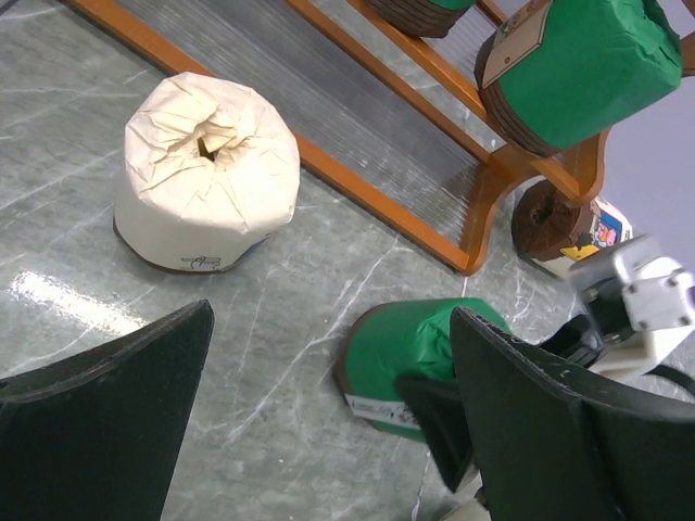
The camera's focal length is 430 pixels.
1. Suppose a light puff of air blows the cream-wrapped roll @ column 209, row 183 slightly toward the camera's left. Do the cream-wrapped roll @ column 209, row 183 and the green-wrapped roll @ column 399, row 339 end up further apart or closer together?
Further apart.
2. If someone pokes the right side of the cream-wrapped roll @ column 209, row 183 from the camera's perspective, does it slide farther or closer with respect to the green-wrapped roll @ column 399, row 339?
Farther.
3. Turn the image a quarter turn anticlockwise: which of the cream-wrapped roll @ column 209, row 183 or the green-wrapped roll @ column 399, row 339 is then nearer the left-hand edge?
The cream-wrapped roll.
